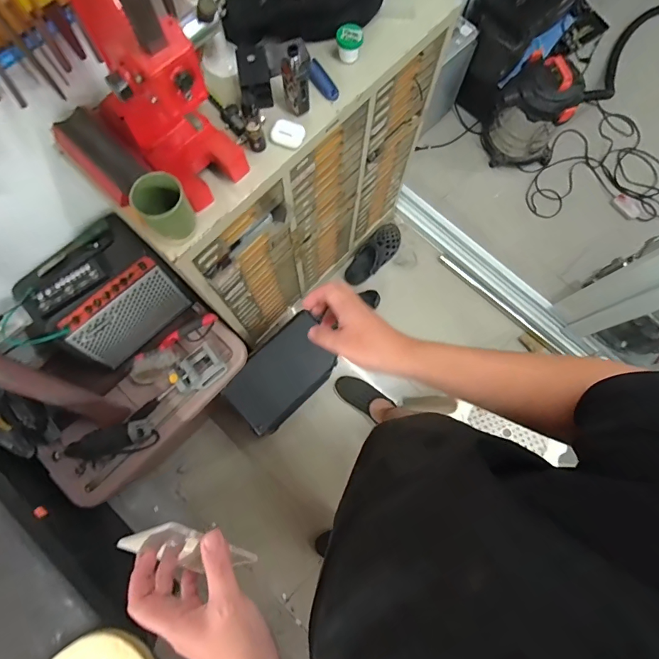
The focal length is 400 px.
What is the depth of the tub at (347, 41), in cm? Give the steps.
Edge pixels: (349, 23), (349, 64)
Physical size ≈ 7.7 cm
Apparent size = 64 - 23 = 41 px
Distance from the camera = focal length · physical size / apparent size = 400 · 7.7 / 41 = 75.1 cm
